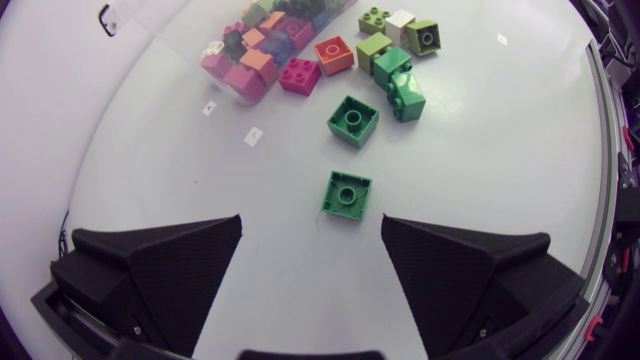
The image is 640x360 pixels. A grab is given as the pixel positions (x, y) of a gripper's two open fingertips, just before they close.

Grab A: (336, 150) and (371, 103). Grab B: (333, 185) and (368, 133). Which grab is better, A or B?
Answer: A

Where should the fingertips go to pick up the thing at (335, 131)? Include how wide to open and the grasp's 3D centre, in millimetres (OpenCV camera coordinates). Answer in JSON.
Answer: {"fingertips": [[329, 112], [381, 141]], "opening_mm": 54, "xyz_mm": [39, -32, 194]}

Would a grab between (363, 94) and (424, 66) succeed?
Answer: Yes

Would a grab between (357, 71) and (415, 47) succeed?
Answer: No

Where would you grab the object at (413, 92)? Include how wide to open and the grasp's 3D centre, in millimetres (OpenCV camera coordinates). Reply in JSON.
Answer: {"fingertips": [[370, 90], [418, 70]], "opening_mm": 57, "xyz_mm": [81, -80, 195]}

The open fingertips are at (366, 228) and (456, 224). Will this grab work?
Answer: No

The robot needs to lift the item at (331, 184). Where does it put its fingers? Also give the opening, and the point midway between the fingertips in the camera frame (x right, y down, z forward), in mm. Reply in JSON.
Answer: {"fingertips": [[317, 190], [381, 206]], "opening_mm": 54, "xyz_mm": [30, 28, 178]}

